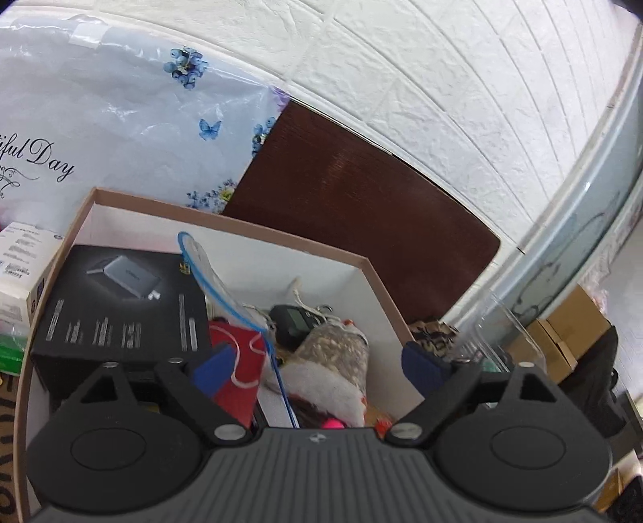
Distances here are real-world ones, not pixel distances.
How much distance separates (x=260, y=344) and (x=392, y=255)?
0.248 meters

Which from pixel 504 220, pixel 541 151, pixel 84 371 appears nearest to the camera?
pixel 84 371

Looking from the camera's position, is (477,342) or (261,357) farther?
(477,342)

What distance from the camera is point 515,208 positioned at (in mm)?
523

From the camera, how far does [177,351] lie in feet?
0.431

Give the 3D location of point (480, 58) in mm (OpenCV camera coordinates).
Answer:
(209, -273, 267)

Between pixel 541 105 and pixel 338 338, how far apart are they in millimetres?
518

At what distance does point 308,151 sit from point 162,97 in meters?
0.139

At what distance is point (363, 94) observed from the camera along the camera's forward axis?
269 mm

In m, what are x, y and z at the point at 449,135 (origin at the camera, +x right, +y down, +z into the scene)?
(0.177, -0.182, 0.341)

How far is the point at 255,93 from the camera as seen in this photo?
20.8 centimetres

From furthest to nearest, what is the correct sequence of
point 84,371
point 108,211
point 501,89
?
point 501,89 → point 108,211 → point 84,371

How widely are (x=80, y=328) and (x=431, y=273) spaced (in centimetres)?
46.3

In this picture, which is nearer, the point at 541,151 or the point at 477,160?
the point at 477,160

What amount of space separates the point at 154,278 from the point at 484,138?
0.450 metres

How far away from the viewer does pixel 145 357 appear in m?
0.120

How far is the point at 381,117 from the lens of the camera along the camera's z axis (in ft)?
0.967

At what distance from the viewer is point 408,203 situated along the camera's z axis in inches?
13.60

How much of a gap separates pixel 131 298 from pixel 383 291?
24.8 cm

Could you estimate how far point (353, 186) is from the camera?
304mm

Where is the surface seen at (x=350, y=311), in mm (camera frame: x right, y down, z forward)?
(40, 46, 349)

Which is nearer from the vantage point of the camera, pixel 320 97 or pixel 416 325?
pixel 320 97

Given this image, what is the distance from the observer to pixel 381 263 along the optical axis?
400mm
